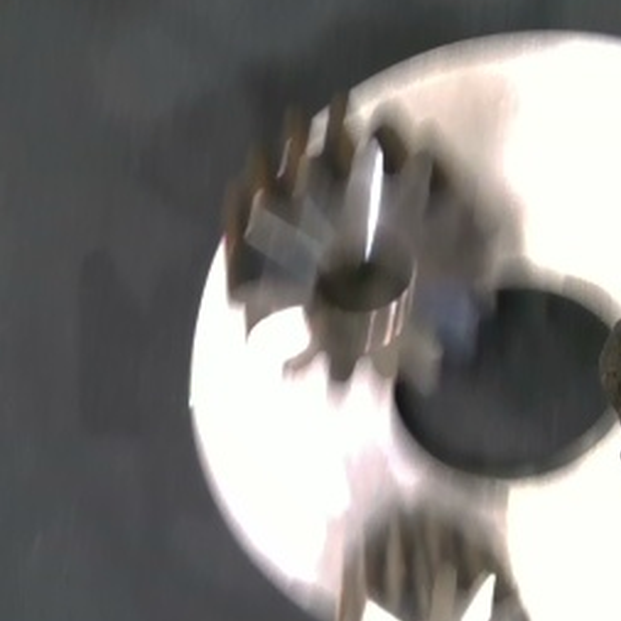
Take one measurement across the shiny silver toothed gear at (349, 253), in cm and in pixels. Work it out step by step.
Physical size ≈ 4.4 cm
Edges: (244, 180), (463, 333)
Size in the image = √((463 − 244)² + (333 − 180)²) = 267 px
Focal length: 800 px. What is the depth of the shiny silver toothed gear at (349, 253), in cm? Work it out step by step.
Depth = focal length × physical size ÷ size in the image = 800 × 4.4 ÷ 267 = 13.2 cm
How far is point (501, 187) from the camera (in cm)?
15.7
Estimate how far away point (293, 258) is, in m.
0.122
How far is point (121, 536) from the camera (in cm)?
20.0
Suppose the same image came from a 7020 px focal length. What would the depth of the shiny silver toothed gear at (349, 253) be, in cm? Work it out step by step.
Depth = focal length × physical size ÷ size in the image = 7020 × 4.4 ÷ 267 = 115.7 cm
